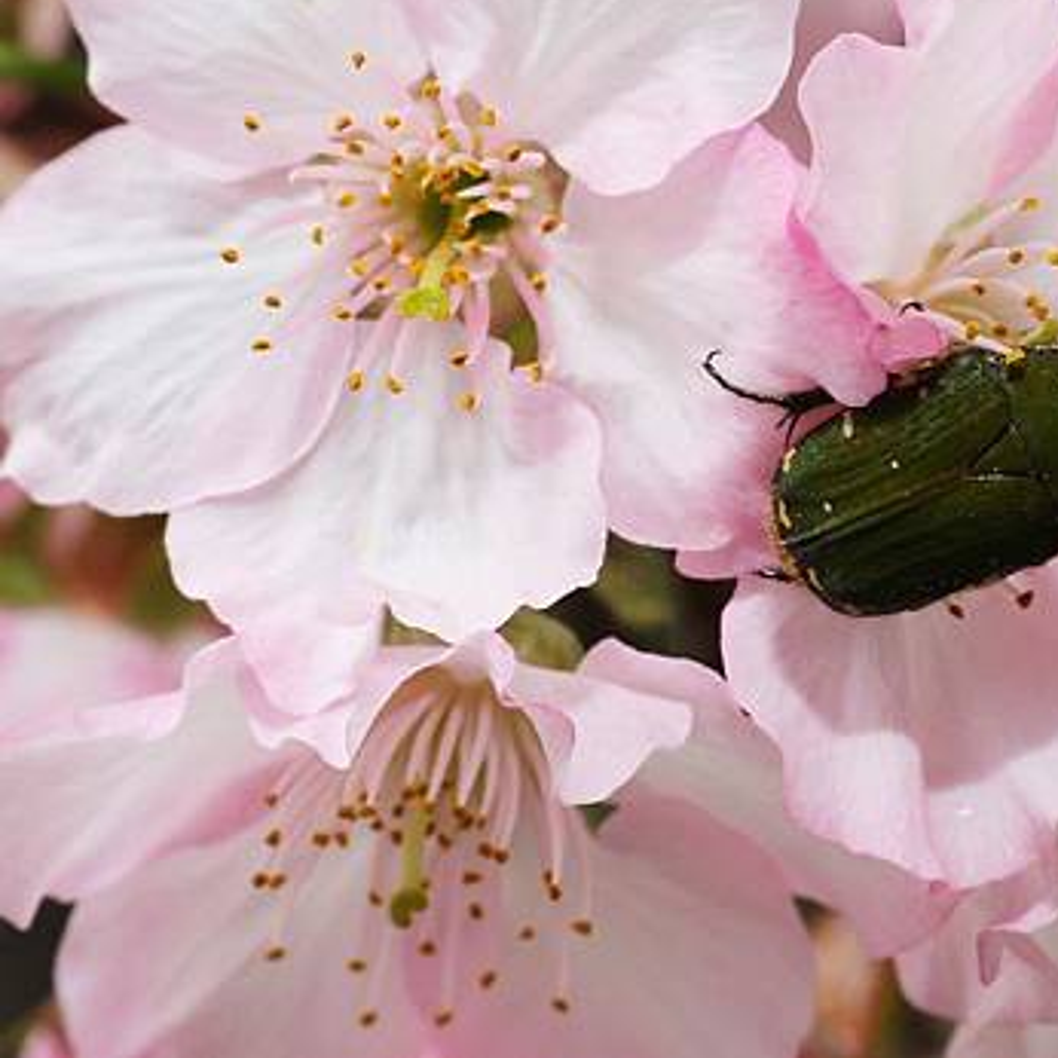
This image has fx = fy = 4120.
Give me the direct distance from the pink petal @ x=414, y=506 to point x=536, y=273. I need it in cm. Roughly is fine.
About 1 cm, straight-line.
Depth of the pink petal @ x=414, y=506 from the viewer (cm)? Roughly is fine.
Somewhere near 14 cm.
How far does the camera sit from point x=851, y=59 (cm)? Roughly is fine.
13 cm.
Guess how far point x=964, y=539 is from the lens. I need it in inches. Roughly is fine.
5 in or so.
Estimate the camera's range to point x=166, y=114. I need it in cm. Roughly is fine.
Estimated at 14 cm.
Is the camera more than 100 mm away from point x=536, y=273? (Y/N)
Y
